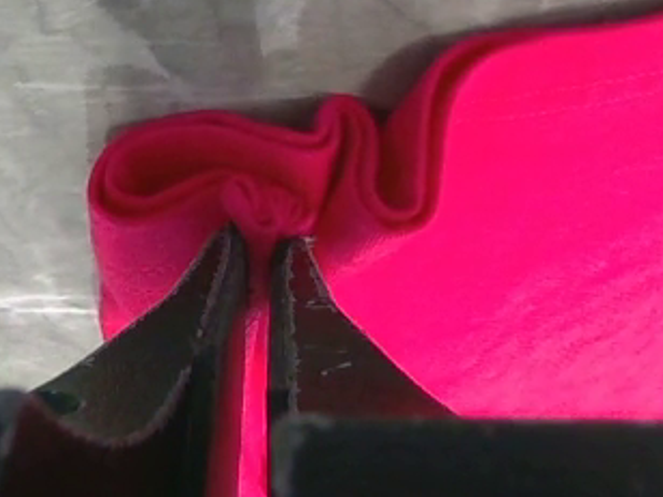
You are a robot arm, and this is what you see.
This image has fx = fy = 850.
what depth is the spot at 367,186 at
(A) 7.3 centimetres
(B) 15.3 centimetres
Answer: (B)
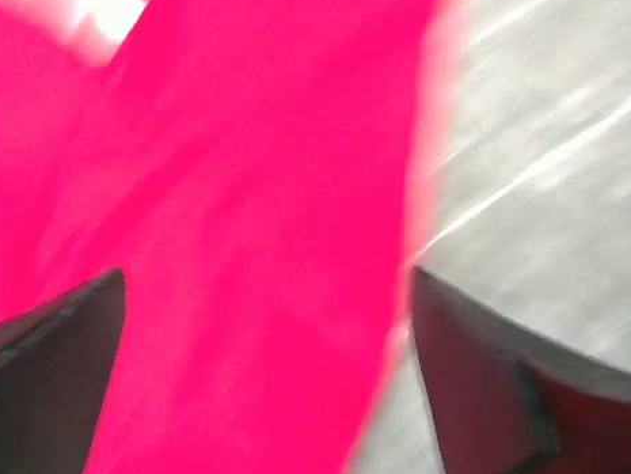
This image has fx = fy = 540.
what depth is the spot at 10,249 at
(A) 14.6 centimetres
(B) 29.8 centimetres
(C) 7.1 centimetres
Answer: (B)
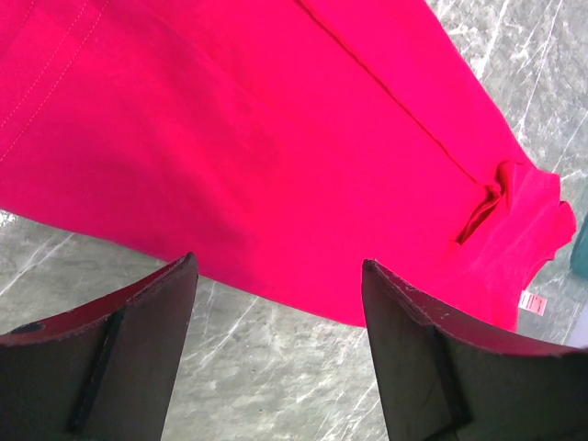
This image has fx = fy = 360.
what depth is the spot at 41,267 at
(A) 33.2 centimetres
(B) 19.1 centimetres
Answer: (B)
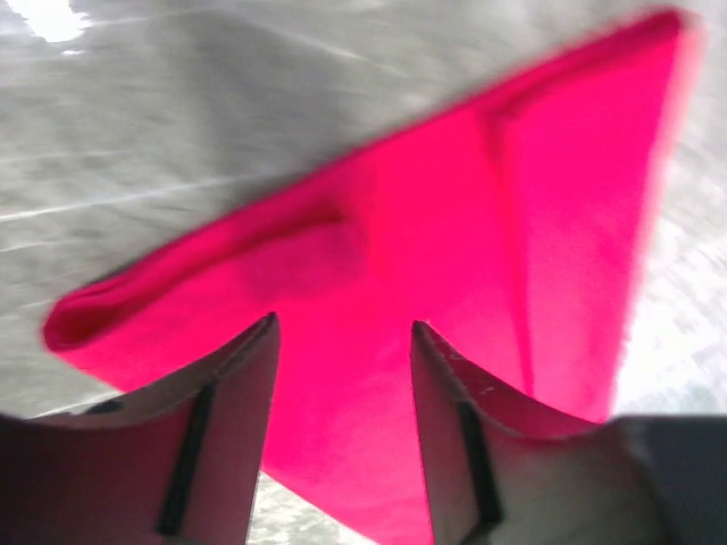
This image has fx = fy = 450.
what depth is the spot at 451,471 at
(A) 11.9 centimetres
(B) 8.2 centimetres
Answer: (B)
